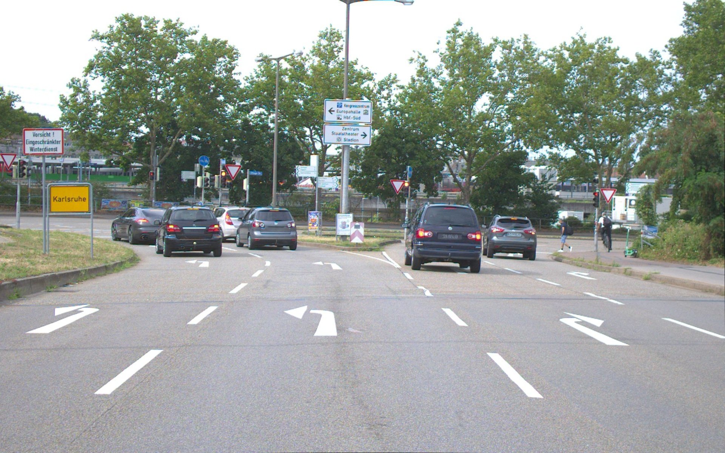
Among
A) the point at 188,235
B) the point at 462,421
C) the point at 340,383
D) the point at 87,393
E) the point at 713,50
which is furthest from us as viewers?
the point at 713,50

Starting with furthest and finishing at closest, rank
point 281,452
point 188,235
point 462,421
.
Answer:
point 188,235, point 462,421, point 281,452

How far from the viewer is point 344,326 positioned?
613 inches

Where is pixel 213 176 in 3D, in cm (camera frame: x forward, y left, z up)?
(7471, 849, 259)

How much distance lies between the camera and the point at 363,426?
339 inches

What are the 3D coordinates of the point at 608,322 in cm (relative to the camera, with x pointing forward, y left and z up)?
(1769, -340, -137)

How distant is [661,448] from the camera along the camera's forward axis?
321 inches

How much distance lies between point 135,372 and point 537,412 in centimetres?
364

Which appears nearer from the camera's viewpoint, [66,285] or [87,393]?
[87,393]

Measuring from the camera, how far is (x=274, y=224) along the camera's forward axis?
46.2m

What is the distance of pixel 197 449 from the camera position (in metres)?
7.83

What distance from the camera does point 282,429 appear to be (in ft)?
28.2

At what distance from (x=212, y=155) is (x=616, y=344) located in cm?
6111

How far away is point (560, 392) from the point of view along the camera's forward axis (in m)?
10.5

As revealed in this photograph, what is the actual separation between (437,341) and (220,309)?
15.9ft

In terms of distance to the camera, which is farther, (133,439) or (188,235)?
(188,235)

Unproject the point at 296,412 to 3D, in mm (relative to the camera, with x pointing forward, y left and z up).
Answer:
(9163, 449, -1343)

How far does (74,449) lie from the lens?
25.4ft

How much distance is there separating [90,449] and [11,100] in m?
75.3

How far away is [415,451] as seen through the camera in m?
7.76

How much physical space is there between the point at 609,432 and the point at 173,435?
2.89 m

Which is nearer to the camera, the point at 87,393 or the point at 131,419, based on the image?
the point at 131,419

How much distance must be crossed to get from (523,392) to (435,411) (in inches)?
49.6
